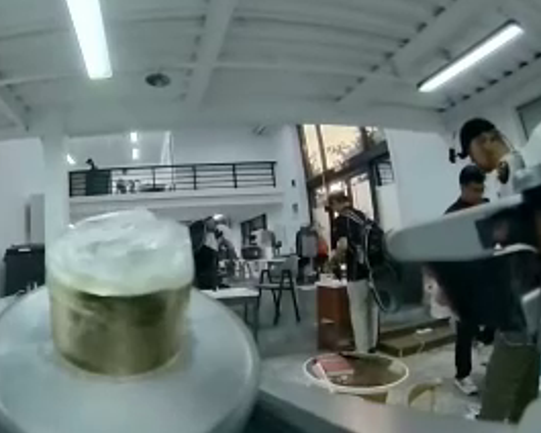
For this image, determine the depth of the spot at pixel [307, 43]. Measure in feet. 9.1 feet.
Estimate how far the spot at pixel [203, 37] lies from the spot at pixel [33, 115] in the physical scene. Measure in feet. 6.7 feet.
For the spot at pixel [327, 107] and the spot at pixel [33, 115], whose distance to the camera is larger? The spot at pixel [327, 107].
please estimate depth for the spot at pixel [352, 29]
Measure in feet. 8.8 feet.
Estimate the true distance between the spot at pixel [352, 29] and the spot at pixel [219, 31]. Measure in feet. 4.1 feet.
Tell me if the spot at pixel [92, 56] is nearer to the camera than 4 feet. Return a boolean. False
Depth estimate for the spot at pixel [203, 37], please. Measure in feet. 7.5 feet.
